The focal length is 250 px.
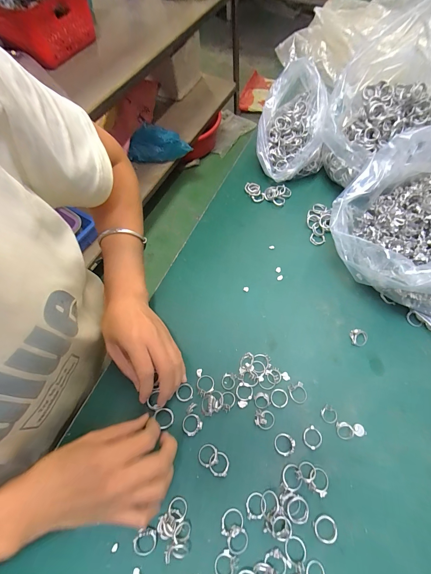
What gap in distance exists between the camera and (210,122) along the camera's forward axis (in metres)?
1.396

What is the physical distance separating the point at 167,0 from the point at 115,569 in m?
1.711

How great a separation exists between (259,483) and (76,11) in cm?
135.3

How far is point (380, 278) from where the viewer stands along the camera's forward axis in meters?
0.301

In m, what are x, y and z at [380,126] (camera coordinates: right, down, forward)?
(0.250, -0.241, 0.368)

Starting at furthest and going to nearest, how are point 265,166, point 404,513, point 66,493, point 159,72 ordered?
point 159,72, point 265,166, point 404,513, point 66,493

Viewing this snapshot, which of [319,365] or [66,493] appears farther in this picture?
[319,365]

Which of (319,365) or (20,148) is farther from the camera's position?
(319,365)

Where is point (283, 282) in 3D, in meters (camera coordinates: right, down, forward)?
(0.103, -0.005, 0.363)

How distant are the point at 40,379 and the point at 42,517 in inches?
4.28

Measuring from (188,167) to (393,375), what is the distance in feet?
4.866

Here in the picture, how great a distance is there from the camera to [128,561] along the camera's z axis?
239 millimetres

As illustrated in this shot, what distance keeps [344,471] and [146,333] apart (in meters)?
0.260

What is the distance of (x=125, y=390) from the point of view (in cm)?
31.9

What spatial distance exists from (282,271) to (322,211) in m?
0.128

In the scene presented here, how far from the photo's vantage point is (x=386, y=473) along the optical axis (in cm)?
25.4

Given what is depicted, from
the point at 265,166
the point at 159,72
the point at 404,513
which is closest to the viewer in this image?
the point at 404,513

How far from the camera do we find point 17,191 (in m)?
0.203

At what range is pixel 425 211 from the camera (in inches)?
11.71

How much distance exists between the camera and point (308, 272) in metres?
0.366

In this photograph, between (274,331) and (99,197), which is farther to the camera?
(274,331)

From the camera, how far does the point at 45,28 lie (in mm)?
929

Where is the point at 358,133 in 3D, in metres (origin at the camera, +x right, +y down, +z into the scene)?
(0.231, -0.244, 0.395)
